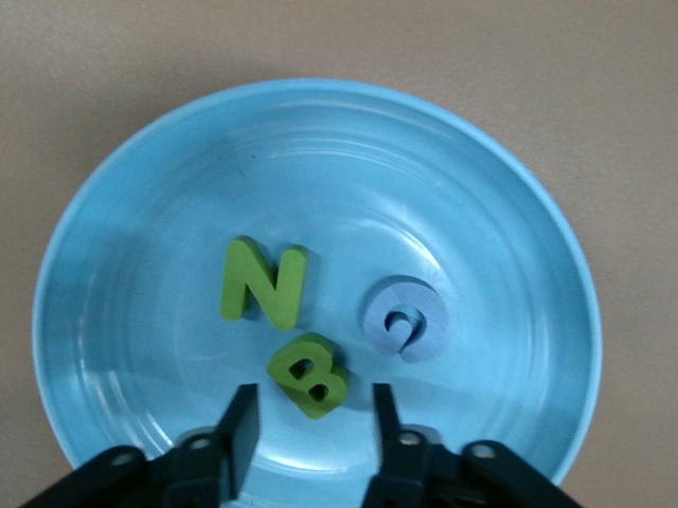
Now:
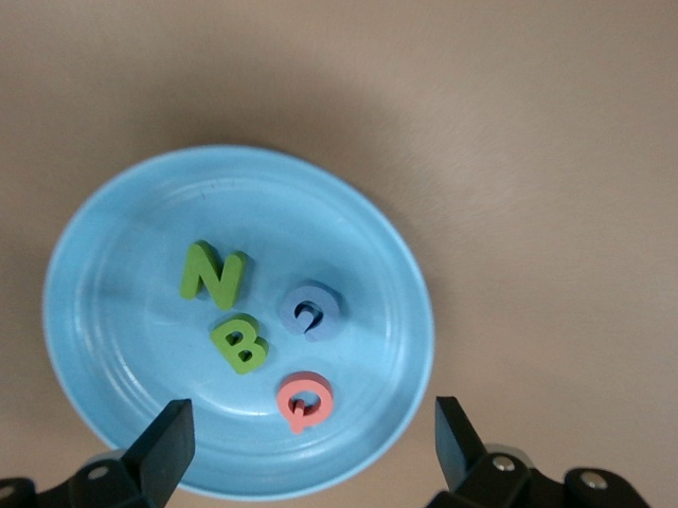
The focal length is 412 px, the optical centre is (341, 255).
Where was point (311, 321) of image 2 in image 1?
[410, 333]
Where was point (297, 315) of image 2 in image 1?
[388, 328]
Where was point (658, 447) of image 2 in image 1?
out of view
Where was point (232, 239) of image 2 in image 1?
[285, 229]
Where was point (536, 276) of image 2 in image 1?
out of view
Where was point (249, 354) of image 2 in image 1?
[324, 389]
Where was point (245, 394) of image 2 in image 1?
[321, 444]
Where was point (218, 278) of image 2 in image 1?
[273, 286]
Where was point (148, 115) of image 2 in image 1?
[153, 67]
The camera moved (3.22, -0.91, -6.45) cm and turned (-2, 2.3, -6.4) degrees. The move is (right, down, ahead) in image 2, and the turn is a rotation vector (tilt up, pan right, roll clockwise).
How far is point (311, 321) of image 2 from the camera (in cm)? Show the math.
Same point in image 1: (410, 333)
Lens distortion: small
Without the rotation = (410, 333) rotated by (2, -2.3, 6.4) degrees = (385, 324)
Parallax in x = 385 − 311 = 74 px
Pixels from centre = 385 − 341 = 44 px
Depth = (focal length × move right − pixels from centre × move ahead) / parallax = (412 × 3.22 − 44 × (-6.45)) / 74 = (1326.64 − (-283.8)) / 74 = 1610.44 / 74 = 21.8 cm
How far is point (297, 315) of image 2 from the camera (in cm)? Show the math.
Same point in image 1: (388, 328)
Lens distortion: small
Without the rotation = (388, 328) rotated by (2, -2.3, 6.4) degrees = (364, 317)
Parallax in x = 364 − 297 = 67 px
Pixels from centre = 364 − 341 = 23 px
Depth = (focal length × move right − pixels from centre × move ahead) / parallax = (412 × 3.22 − 23 × (-6.45)) / 67 = (1326.64 − (-148.35)) / 67 = 1474.99 / 67 = 22.0 cm
